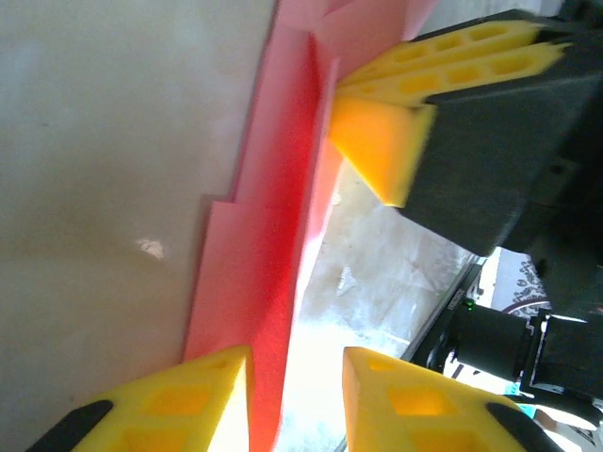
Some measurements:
<question>Estimate the real-world distance between the spot at (247, 183) and the spot at (344, 121). Answer in centimeters. Reply in plain English.</question>
<answer>About 3.7 centimetres, straight-line.</answer>
<question>How much extra depth does the spot at (495, 284) have over the spot at (16, 37)? Answer in centimeters. Reply in plain English.</question>
<answer>59.5 centimetres behind.</answer>
<question>If you measured from the camera, would the spot at (18, 259) or the spot at (344, 121) be closer? Reply in plain English.</question>
<answer>The spot at (18, 259).</answer>
<question>how far away is the spot at (554, 24) from the camera in this shot
Answer in centimeters. Reply in plain English.</question>
<answer>11.0 centimetres, roughly.</answer>
<question>Camera-to-spot at (247, 183) range? Answer in centimeters. Reply in plain English.</question>
<answer>Depth: 10.1 centimetres.</answer>
<question>If I drew a straight line from the spot at (554, 24) to the spot at (16, 37), how long would it be? Answer in centimeters. Reply in plain English.</question>
<answer>Estimated: 13.5 centimetres.</answer>
<question>Depth reading at the spot at (102, 131)? Answer in centimeters. Reply in plain English.</question>
<answer>I'd say 6.8 centimetres.</answer>
